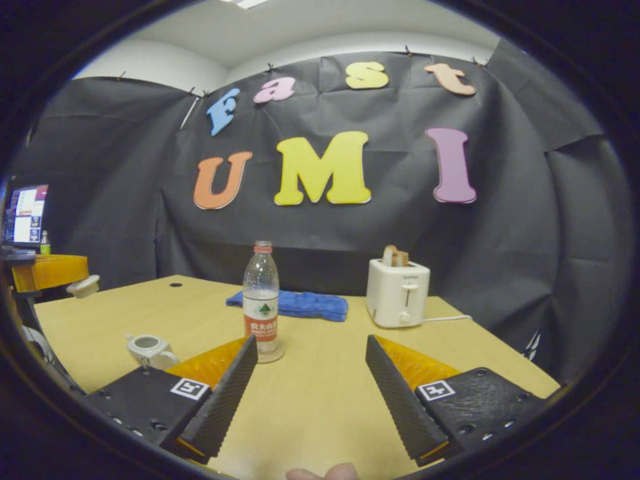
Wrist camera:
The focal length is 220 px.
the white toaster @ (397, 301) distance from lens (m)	0.448
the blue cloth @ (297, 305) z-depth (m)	0.570
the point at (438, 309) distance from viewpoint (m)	0.567
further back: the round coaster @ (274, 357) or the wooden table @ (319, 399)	round coaster
